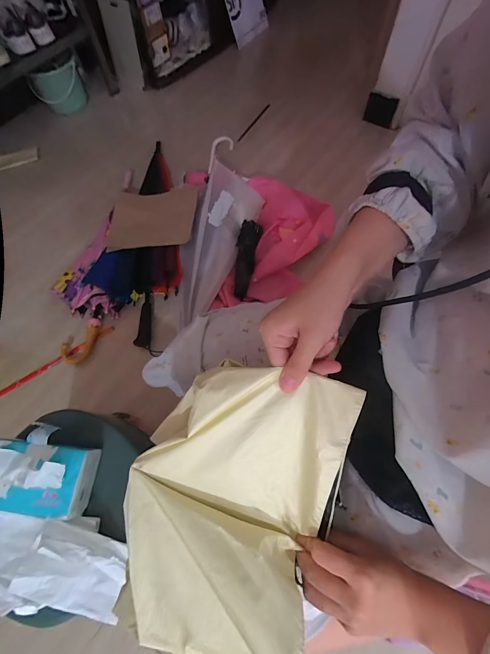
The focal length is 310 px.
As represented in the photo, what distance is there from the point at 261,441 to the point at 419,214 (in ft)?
0.823

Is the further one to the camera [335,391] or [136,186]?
[136,186]

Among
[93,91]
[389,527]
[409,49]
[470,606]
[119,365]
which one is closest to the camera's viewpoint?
[470,606]

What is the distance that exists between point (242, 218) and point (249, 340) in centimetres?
57.5

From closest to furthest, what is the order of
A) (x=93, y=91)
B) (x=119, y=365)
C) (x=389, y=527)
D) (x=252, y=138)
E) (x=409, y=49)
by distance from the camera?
(x=389, y=527), (x=119, y=365), (x=409, y=49), (x=252, y=138), (x=93, y=91)

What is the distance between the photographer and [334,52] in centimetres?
110.6

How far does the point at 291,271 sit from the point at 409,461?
0.661 m

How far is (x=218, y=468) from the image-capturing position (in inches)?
11.88

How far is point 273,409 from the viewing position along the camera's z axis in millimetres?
297

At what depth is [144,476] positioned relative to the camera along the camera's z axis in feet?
0.992

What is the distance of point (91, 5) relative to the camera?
3.842 ft

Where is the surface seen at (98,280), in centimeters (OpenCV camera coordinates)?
(-41.3, -13.1, 86.3)

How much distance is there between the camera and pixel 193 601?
0.271 metres

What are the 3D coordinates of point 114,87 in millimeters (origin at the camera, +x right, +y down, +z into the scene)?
(-545, -1004, 1286)

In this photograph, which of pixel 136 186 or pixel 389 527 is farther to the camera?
pixel 136 186

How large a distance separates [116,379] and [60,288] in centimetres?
32.0

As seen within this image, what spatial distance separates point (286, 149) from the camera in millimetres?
1213

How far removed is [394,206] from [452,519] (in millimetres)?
277

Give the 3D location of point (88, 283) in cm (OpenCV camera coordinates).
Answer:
(-43.7, -12.1, 85.8)

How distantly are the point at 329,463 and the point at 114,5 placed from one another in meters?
1.644

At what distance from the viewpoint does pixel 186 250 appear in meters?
0.854

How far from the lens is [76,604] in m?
0.378

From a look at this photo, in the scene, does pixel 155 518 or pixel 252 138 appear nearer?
pixel 155 518
